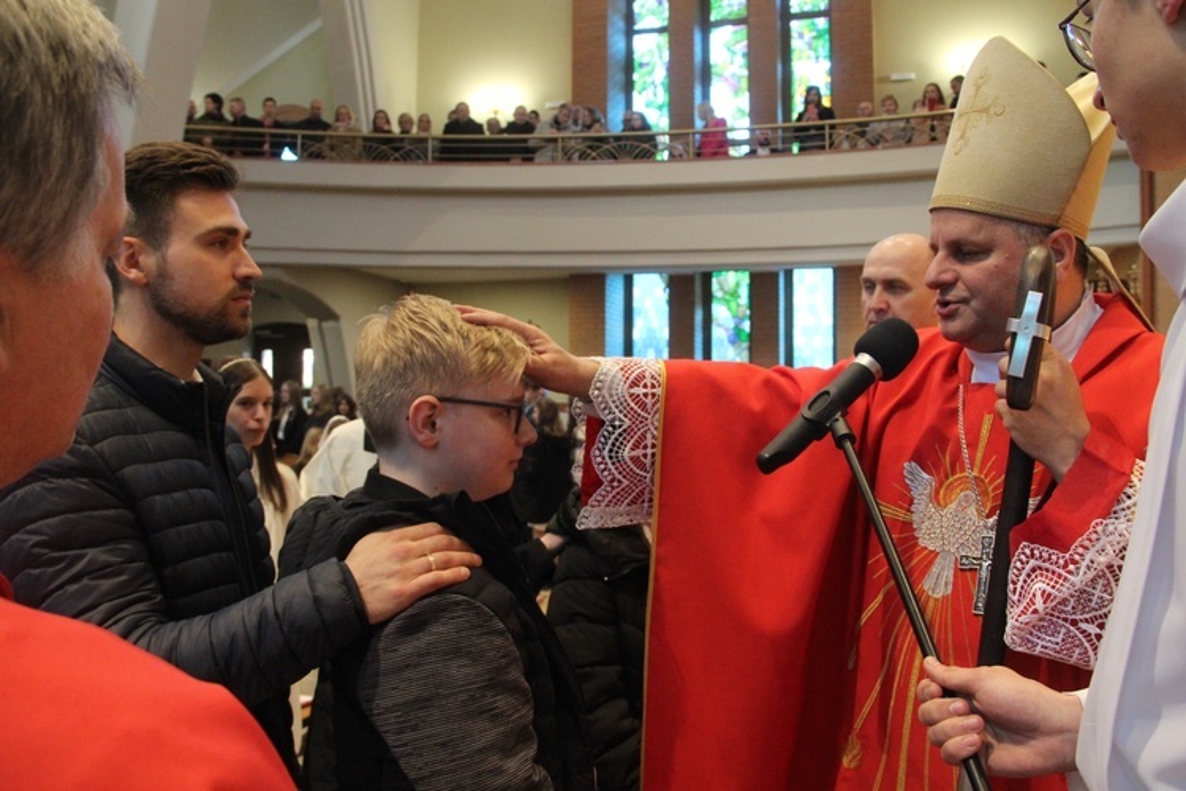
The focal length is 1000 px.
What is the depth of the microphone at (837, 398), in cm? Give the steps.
Opposite edges: (910, 324), (762, 473)
Real size across the line of sight ≈ 28.7 cm
Size in the image = √((910 - 762)² + (473 - 324)²) = 210 px
Distance = focal length × real size / size in the image = 1000 × 28.7 / 210 = 136.7 cm
